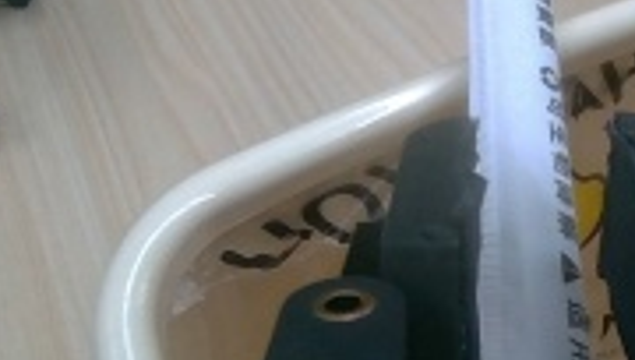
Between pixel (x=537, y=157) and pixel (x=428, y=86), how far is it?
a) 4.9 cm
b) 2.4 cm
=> a
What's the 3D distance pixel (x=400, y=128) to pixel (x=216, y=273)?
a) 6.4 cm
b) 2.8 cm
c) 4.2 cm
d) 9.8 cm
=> c
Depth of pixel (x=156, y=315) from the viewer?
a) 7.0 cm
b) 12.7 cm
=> b
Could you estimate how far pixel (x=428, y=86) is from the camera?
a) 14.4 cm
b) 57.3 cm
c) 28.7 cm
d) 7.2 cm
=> a
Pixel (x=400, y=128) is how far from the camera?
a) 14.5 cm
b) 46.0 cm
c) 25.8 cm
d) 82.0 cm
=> a
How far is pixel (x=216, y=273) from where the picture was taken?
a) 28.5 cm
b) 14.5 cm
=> b
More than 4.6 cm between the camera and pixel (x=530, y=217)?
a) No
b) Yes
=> b
